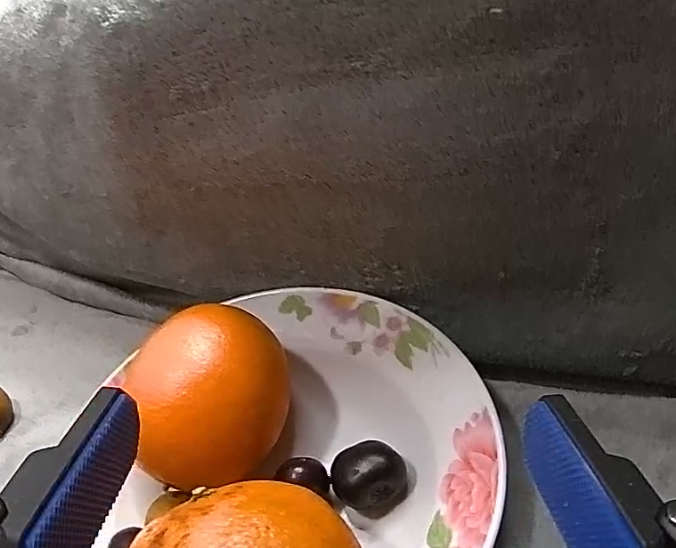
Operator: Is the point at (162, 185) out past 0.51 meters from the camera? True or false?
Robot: False
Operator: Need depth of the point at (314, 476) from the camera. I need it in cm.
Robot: 19.3 centimeters, roughly.
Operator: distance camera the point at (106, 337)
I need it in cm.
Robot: The point at (106, 337) sits about 30.4 centimeters away.
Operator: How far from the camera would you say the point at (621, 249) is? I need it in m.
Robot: It's roughly 0.170 meters from the lens.
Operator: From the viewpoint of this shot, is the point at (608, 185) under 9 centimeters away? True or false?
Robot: False
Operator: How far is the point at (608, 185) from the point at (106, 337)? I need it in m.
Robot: 0.275 meters
